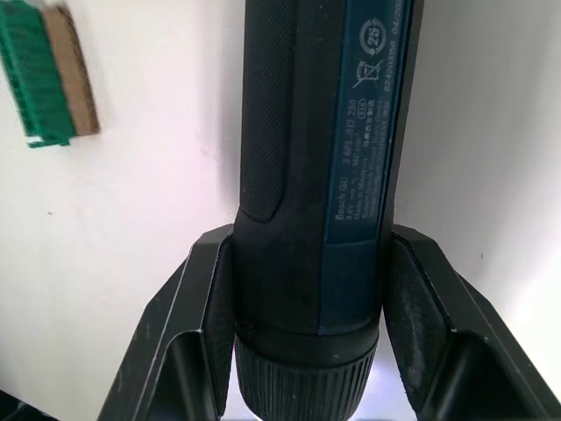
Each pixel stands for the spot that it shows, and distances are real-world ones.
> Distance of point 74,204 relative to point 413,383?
15.8 centimeters
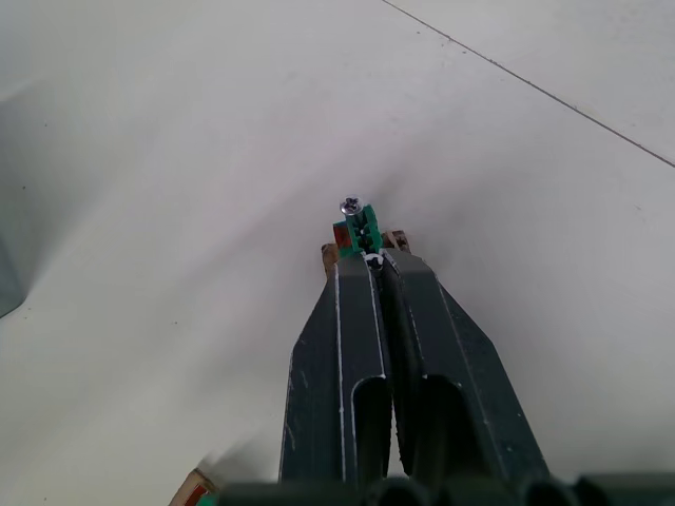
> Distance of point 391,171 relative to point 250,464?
10.1 centimeters
